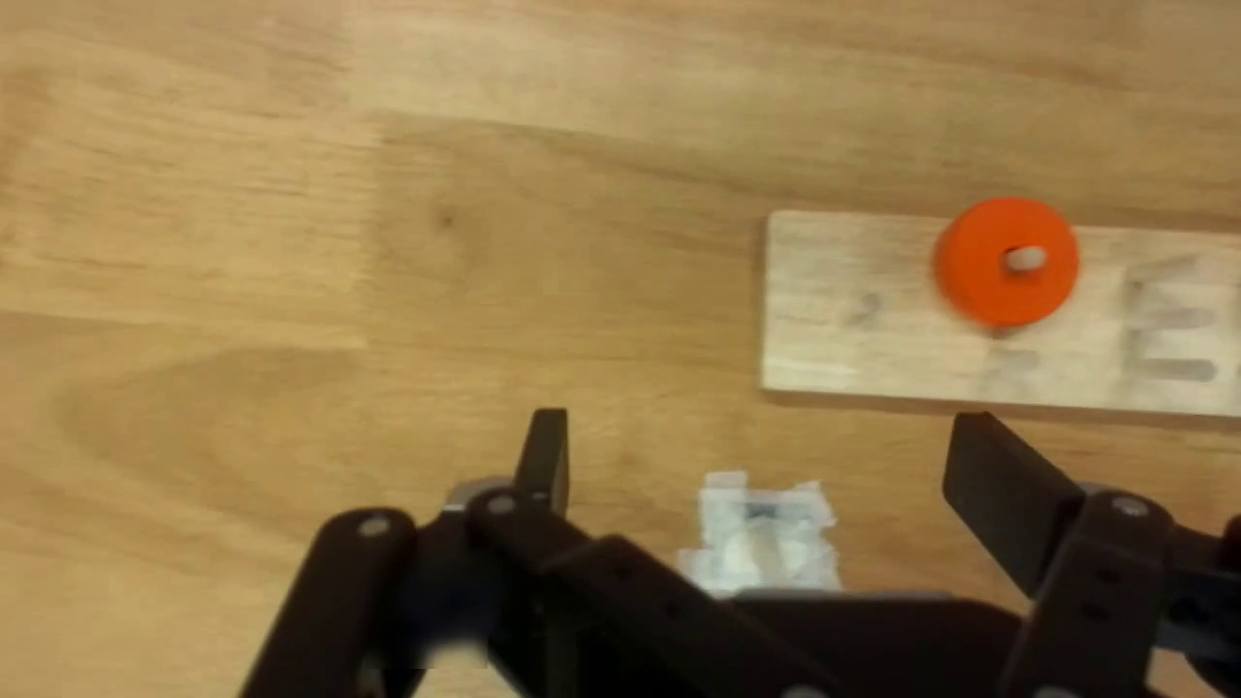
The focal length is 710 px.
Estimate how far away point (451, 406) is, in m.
0.221
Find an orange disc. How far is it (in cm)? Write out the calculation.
Position in the image: (1005, 287)
Edge pixels: (1006, 199), (1006, 327)
Apparent size = 327 − 199 = 128 px
True size ≈ 3.6 cm
Distance = focal length × true size / apparent size = 710 × 3.6 / 128 = 20.0 cm
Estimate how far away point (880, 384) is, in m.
0.214
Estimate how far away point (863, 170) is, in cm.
22.0
